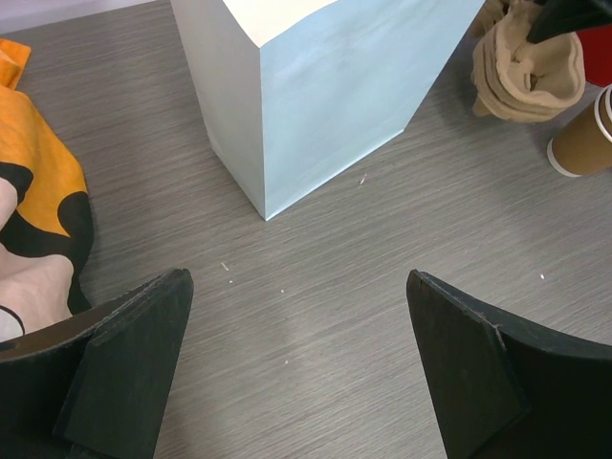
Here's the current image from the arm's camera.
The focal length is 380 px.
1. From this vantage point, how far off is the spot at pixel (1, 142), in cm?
about 26.5 cm
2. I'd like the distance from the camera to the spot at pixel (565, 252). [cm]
about 45.1 cm
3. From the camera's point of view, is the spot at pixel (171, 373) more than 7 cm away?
yes
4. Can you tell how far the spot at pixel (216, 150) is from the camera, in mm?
about 408 mm
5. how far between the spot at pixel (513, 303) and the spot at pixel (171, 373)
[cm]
about 41.2 cm
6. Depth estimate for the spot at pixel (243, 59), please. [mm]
about 191 mm
